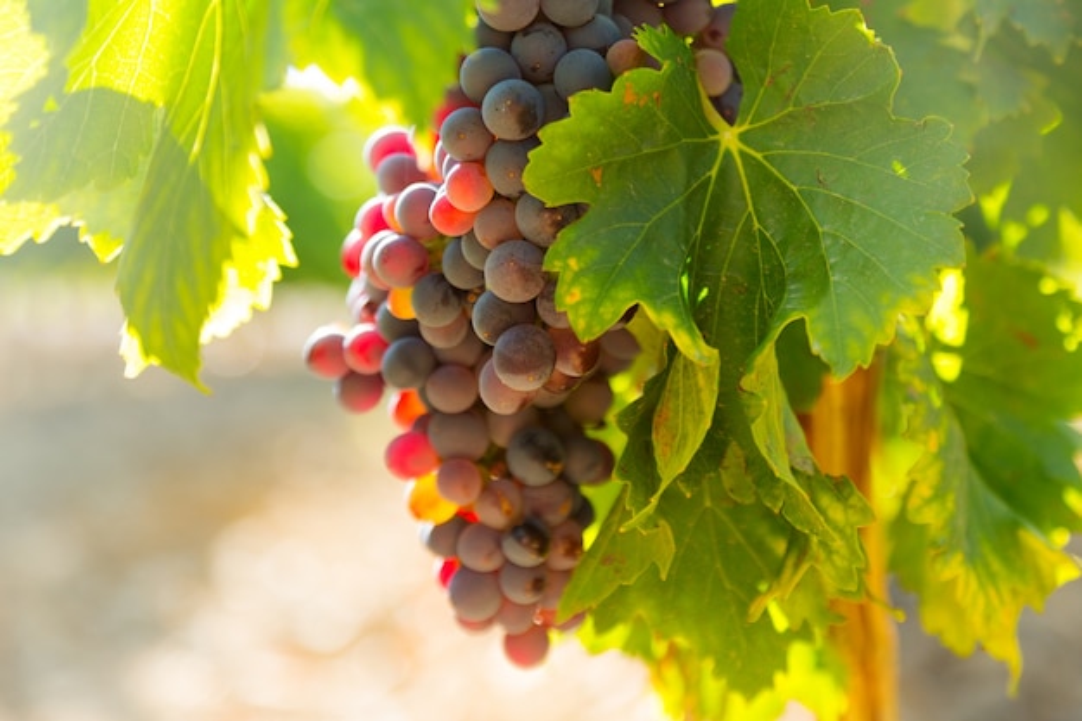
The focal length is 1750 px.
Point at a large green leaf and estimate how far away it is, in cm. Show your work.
Location: (757, 187)
Edges: (529, 187), (961, 180)
Size in pixels = √((961 - 529)² + (187 - 180)²) = 432 px
Physical size ≈ 10.2 cm
Depth = focal length · physical size / size in pixels = 1750 · 10.2 / 432 = 41.3 cm
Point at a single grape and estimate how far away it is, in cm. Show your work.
Location: (524, 357)
Edges: (519, 389), (529, 324)
Size in pixels = √((529 - 519)² + (389 - 324)²) = 66 px
Physical size ≈ 1.6 cm
Depth = focal length · physical size / size in pixels = 1750 · 1.6 / 66 = 42.4 cm
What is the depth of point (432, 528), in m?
0.51
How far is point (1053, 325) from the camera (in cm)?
54.1
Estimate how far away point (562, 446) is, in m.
0.48
